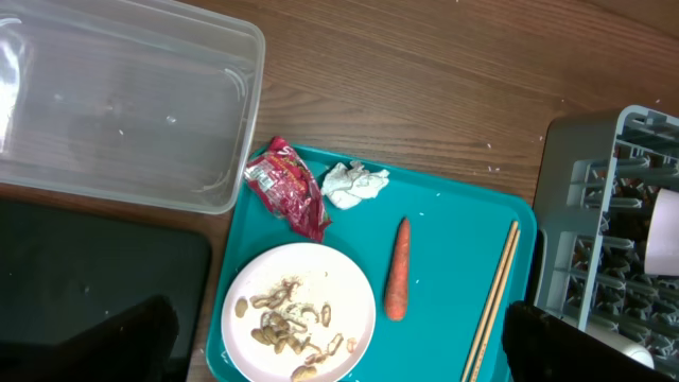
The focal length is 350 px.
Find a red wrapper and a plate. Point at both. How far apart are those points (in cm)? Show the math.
Red wrapper: at (279, 176), depth ≈ 40.6 cm
Plate: at (308, 263), depth ≈ 42.8 cm
Offset in the image plane ≈ 11.1 cm
Depth offset = 42.8 - 40.6 = 2.2 cm
Distance = √(offset in the image plane² + depth offset²) = √(11.1² + 2.2²) = 11.3 cm
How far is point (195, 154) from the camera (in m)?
0.409
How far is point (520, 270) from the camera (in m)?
0.492
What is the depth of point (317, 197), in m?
0.417
